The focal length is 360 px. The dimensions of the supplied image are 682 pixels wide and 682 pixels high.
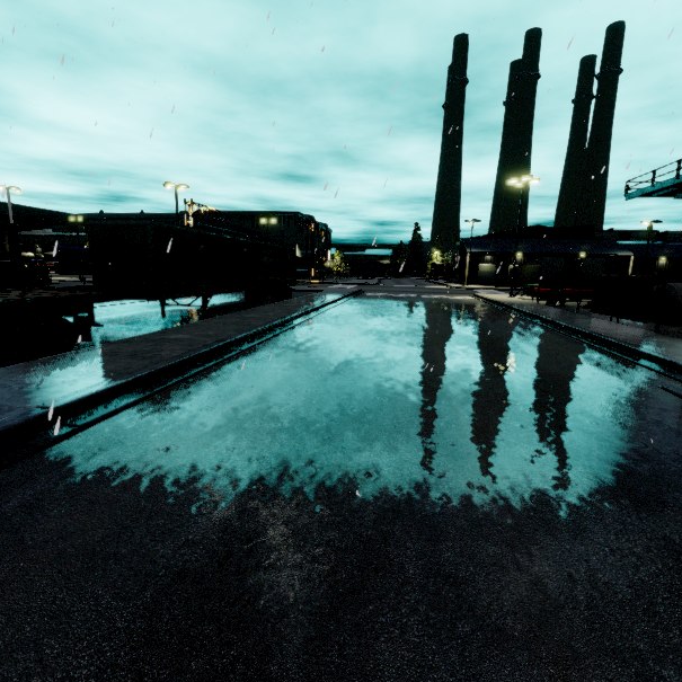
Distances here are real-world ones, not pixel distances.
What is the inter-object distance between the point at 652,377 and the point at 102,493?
11.0 metres

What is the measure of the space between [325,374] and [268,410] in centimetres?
228

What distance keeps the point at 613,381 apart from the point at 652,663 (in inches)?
288

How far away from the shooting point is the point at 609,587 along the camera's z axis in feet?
9.06

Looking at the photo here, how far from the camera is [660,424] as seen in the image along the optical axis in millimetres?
5823

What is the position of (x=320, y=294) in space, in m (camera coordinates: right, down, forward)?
(-1.61, -3.66, 28.48)

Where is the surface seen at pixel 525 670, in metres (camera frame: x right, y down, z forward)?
(1.10, 1.95, 2.18)

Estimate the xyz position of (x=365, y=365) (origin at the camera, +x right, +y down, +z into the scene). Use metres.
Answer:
(0.60, 0.61, 8.84)

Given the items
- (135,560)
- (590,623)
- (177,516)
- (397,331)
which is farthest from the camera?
(397,331)

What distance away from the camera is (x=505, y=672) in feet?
7.11

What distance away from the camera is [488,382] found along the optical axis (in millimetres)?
7766

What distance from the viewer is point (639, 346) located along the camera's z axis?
10.7 meters

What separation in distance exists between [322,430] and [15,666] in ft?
11.8

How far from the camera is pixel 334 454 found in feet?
15.1

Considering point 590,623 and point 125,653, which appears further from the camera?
point 590,623

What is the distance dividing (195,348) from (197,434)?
168 inches

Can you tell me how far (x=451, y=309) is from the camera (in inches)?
896

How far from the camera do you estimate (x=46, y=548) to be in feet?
9.79

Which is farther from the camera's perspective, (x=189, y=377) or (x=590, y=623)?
(x=189, y=377)

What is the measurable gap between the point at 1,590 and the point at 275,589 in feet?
6.35

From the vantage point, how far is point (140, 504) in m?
3.55

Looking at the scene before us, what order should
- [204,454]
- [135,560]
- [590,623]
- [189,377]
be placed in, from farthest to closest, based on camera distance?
[189,377] → [204,454] → [135,560] → [590,623]

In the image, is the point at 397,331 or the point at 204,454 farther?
the point at 397,331
